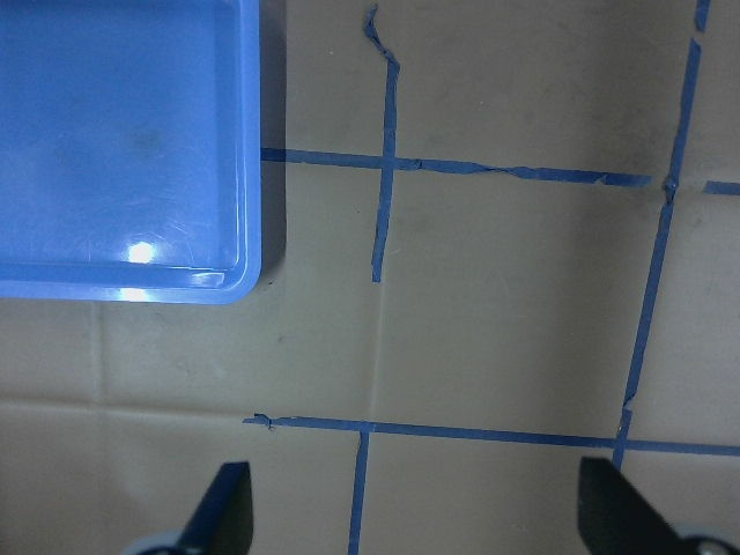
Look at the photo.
- Find the depth of the spot at (174, 428).
- roughly 502 mm
- Estimate depth: the spot at (138, 108).
- roughly 438 mm
- Depth reading at the spot at (104, 145)?
- roughly 445 mm
- camera to the spot at (141, 297) distance pls
- roughly 443 mm
- Quick one: depth of the spot at (232, 354)?
- roughly 485 mm
- Say the depth of the spot at (507, 187).
- roughly 451 mm
- What distance is the spot at (212, 401) from the camera at?
- roughly 495 mm
